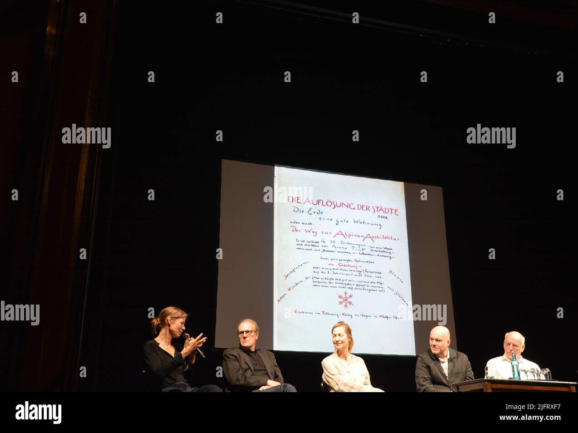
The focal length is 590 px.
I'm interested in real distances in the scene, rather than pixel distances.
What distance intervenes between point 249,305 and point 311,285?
503mm

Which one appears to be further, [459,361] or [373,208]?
[373,208]

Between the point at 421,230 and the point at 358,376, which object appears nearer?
the point at 358,376

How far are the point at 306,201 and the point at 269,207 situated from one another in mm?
310

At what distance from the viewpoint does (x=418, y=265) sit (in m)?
4.79

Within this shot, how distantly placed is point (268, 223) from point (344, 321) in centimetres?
91

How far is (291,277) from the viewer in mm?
4367

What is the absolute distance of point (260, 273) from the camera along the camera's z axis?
429 centimetres

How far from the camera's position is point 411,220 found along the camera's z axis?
4884 millimetres

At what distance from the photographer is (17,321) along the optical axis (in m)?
2.85

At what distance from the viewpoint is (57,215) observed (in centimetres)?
314

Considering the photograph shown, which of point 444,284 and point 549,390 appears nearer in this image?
point 549,390

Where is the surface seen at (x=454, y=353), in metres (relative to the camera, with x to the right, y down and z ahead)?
(1.11, 0.92, 3.99)

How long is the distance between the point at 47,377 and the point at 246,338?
1.29 meters

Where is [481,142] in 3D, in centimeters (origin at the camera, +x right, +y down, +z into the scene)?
(175, -67, 539)

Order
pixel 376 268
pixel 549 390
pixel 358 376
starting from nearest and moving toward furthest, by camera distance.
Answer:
pixel 549 390 < pixel 358 376 < pixel 376 268

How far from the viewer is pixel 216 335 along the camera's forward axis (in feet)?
13.2

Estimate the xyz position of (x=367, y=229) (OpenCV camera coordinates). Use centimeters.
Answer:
(62, 10, 469)

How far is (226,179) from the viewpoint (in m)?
4.42

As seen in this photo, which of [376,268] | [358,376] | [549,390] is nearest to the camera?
[549,390]

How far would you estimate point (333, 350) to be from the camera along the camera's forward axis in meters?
4.27

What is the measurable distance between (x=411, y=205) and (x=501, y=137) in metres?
1.24

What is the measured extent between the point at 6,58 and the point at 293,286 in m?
2.37
